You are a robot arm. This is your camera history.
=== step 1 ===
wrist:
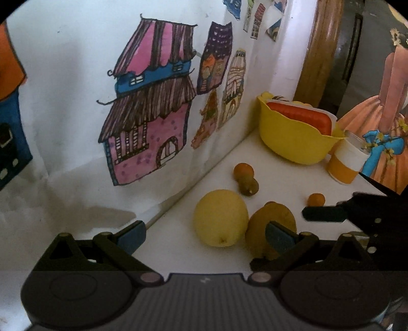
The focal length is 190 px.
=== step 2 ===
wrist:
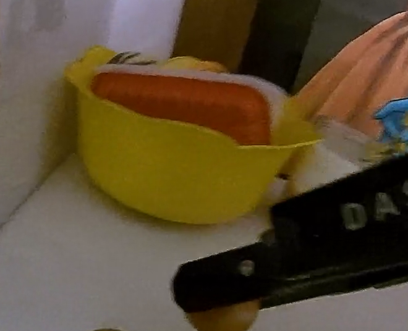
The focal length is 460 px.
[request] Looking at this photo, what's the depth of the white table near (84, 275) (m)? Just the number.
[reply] 0.284
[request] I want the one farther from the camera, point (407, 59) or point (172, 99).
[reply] point (407, 59)
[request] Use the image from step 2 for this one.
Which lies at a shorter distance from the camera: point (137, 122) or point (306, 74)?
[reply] point (137, 122)
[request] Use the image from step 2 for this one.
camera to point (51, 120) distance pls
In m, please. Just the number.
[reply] 0.349
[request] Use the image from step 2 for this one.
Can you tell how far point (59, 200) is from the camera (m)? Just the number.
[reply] 0.353
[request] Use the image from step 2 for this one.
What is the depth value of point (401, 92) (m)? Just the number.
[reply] 0.747
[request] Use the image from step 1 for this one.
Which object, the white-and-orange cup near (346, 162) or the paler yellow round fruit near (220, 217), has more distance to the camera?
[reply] white-and-orange cup
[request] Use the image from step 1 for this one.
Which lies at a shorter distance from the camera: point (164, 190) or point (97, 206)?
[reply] point (97, 206)
